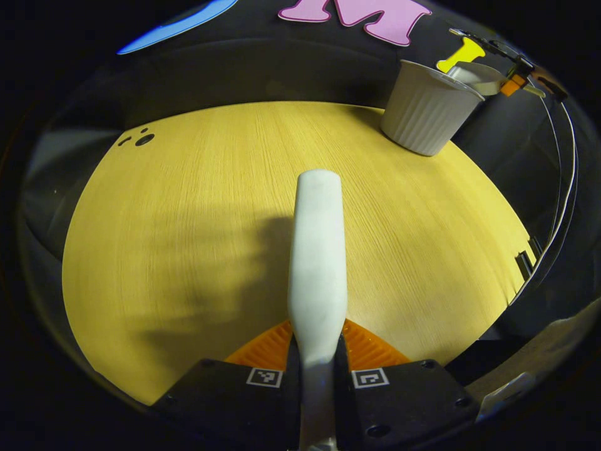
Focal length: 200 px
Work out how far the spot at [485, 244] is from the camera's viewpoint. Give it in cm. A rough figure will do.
The z-distance from the camera to the spot at [485, 244] is 23 cm.
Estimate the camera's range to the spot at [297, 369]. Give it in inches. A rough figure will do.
Measured from the camera, the spot at [297, 369] is 3 in away.
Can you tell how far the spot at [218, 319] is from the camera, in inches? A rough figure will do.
The spot at [218, 319] appears at a camera distance of 6 in.
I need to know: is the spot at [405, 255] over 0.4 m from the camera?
No.
